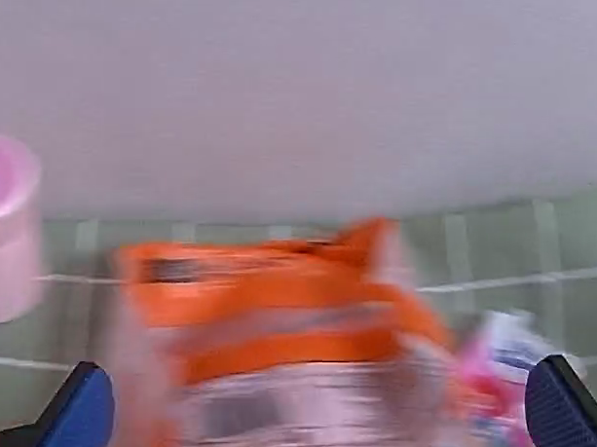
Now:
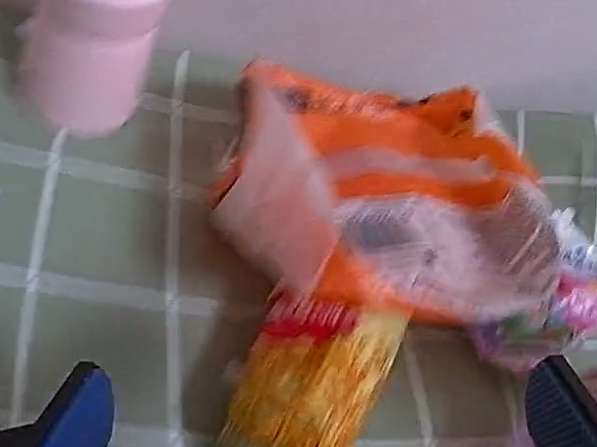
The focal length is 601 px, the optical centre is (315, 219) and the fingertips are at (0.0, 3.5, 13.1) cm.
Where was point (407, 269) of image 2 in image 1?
out of view
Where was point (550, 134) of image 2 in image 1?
[492, 234]
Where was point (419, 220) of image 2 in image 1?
[292, 394]
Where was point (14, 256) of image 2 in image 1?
out of view
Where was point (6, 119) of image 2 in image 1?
out of view
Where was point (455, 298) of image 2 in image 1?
out of view
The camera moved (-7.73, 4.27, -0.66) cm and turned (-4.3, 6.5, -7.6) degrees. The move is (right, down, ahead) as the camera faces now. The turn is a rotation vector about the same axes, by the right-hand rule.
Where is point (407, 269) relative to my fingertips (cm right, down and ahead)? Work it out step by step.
Match in image 1: out of view, so can't triangulate
Depth by eye ≈ 20.1 cm
Right of the camera = (x - centre x) · depth / focal length = (407 - 315) · 20.1 / 601 = 3.1 cm
Down from the camera = (y - centre y) · depth / focal length = (269 - 219) · 20.1 / 601 = 1.7 cm
From the fingertips = (right, down, depth) - fingertips = (3.1, 1.7, 20.1) - (0.0, 3.5, 13.1) = (3.1, -1.8, 7.0) cm
Between the fingers? no
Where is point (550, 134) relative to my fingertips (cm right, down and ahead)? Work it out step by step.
Match in image 1: (492, 234)
Lens distortion: too large to triangulate
Depth by eye ≈ 32.3 cm
Right of the camera ≈ 13.5 cm
Down from the camera ≈ -4.8 cm
From the fingertips = (right, down, depth) - fingertips = (13.5, -4.8, 32.3) - (0.0, 3.5, 13.1) = (13.5, -8.3, 19.2) cm
Between the fingers? no
